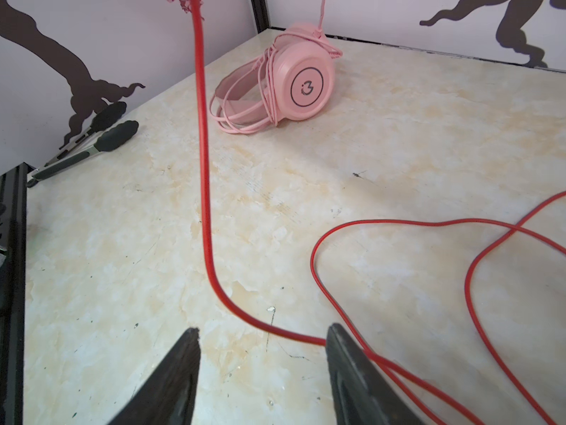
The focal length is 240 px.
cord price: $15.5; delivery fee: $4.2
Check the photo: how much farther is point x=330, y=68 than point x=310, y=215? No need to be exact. 60 mm
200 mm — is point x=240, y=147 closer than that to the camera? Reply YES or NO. NO
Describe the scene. A pale, marbled surface holds a pair of headphones near the back, tongs with dark tips at the left, and a long red cord looping across it. Part of the cord rises toward the top of the view, and two dark gripper fingers show at the bottom. Behind the surface is a light backdrop with dark, branch-like shapes.
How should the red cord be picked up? Pinch it gently, without yanking.
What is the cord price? The cord price is $15.5.
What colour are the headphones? Pink.
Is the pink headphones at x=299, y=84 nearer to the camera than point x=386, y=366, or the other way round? point x=386, y=366
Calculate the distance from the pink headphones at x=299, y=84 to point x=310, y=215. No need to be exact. 183 mm
